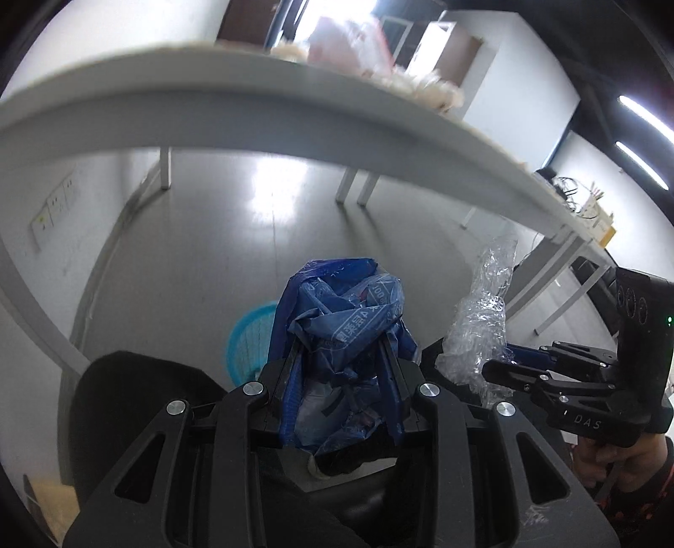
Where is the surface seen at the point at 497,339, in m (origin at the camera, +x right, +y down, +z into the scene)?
(0.127, 0.049, 0.178)

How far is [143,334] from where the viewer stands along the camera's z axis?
619 mm

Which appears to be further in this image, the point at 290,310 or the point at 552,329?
the point at 552,329

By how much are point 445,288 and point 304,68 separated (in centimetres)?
134.6

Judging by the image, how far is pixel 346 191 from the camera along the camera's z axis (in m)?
1.464

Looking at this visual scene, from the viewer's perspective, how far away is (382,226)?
1500mm

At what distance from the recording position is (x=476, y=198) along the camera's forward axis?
0.223m

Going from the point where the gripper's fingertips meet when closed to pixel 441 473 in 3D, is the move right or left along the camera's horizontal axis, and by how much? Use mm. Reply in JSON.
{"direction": "right", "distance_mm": 25}

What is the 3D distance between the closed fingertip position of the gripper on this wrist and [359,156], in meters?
0.124

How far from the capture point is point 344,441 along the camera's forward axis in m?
0.111

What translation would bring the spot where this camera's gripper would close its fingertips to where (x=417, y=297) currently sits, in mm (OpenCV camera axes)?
(356, 51, 1035)

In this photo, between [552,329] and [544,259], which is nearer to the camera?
[544,259]

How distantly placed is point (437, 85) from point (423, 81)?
0.055 m

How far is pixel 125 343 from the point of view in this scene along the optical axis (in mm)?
569

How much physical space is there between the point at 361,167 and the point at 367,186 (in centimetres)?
141.7

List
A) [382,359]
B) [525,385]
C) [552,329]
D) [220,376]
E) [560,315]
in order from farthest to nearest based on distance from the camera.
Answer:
[552,329], [560,315], [220,376], [525,385], [382,359]

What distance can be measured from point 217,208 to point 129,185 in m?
0.472

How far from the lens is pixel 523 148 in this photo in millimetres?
2366

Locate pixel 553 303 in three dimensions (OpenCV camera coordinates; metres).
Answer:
(2.046, 0.234, 1.855)

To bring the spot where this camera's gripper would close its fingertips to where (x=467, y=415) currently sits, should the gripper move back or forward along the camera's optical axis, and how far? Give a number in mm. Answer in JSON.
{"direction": "back", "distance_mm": 61}

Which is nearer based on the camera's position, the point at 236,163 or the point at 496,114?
the point at 236,163

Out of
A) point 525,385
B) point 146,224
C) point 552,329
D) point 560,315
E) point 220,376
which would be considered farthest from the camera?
point 552,329

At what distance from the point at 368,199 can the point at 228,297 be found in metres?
1.079

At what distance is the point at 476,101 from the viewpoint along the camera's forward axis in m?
1.897

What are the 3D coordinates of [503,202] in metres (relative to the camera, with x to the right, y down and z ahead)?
(0.174, -0.083, 0.229)

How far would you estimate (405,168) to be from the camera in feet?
0.586

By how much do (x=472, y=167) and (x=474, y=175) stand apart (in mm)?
12
